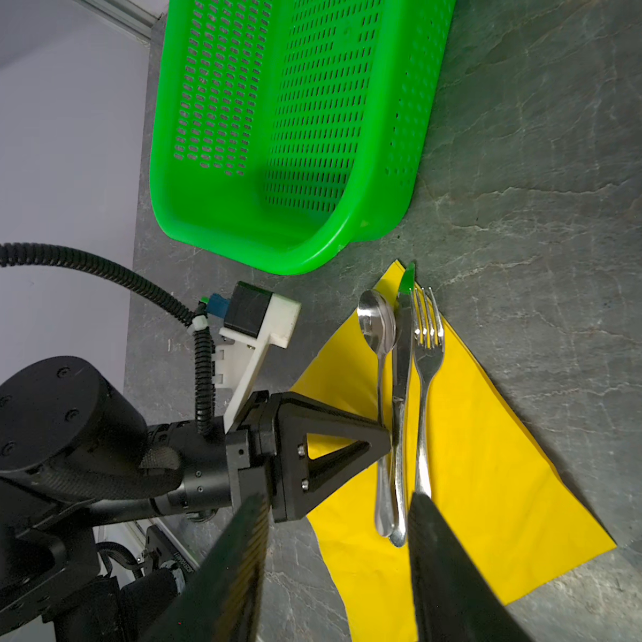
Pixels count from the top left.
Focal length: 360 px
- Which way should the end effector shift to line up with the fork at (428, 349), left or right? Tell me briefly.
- That's right.
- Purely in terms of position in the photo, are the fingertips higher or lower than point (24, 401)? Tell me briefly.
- The fingertips are lower in the photo.
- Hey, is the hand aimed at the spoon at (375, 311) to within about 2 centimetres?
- no
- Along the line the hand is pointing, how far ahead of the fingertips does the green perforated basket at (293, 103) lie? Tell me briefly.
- 33.1 centimetres or so.
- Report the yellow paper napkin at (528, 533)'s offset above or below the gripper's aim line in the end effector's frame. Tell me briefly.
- Move the gripper 11.0 centimetres down.
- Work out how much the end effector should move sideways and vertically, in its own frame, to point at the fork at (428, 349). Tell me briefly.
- You'd move 6.6 centimetres right and 4.8 centimetres down.
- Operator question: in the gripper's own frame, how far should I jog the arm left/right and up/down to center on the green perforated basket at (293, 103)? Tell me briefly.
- The gripper should go 3.8 centimetres left and 9.7 centimetres up.
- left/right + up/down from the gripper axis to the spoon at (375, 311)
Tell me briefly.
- The gripper should go 3.1 centimetres right and 3.3 centimetres down.
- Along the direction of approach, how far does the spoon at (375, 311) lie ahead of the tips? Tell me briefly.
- Roughly 17.5 centimetres ahead of the tips.
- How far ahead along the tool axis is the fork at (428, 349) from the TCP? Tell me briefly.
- About 14.8 centimetres along the axis.
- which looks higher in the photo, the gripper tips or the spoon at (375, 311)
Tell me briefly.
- In the photo, the spoon at (375, 311) appears higher than the gripper tips.
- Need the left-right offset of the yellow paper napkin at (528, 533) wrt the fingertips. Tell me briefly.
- 11.0 centimetres right or so.
